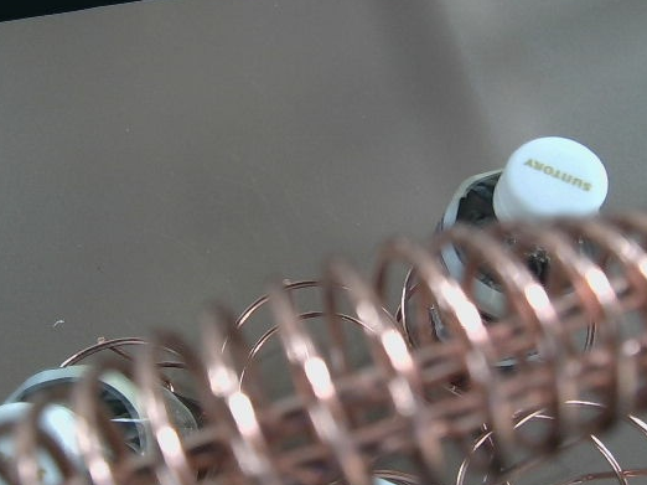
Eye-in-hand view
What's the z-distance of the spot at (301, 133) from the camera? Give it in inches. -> 16.9 in
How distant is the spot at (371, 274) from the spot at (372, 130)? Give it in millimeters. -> 114 mm
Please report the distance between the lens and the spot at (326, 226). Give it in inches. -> 15.8 in
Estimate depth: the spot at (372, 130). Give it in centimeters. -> 43.1 cm
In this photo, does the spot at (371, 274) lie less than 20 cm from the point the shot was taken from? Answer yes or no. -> no
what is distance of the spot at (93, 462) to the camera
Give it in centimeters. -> 15.6 cm
